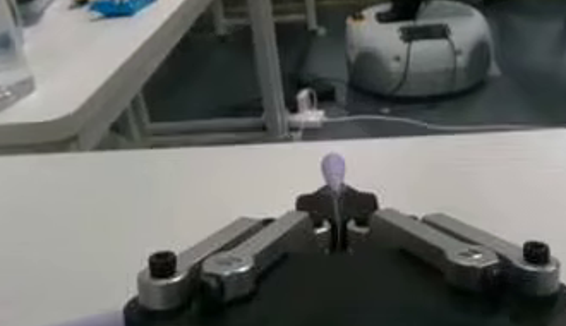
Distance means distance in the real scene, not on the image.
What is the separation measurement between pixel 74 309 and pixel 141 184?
0.394 ft

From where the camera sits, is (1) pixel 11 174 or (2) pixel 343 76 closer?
(1) pixel 11 174

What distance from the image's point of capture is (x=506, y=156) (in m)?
0.409

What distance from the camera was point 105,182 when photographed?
0.458m

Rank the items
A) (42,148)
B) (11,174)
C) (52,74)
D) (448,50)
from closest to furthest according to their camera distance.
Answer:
(11,174) < (42,148) < (52,74) < (448,50)

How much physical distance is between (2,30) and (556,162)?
53.1 centimetres

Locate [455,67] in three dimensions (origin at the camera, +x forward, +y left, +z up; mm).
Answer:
(1993, -628, 346)

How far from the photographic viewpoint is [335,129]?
2.059 m

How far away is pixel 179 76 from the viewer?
8.908 feet

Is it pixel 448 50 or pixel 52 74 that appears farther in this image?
pixel 448 50

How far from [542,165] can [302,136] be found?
5.406 feet

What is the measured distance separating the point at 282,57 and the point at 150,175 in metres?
2.311

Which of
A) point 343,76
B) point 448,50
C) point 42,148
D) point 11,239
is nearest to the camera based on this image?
point 11,239

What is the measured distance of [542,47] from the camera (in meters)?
2.415

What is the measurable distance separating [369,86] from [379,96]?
0.332 ft

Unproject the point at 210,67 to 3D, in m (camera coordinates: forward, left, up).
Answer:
(2.744, 0.340, 0.458)

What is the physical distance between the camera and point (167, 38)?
823 mm

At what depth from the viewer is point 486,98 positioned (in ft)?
6.873

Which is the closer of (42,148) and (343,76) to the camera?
(42,148)

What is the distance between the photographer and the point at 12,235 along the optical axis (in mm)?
418

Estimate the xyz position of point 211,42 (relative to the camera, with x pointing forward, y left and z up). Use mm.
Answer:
(3034, 369, 644)

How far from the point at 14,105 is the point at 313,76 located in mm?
1933

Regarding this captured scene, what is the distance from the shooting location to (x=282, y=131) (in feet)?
6.352
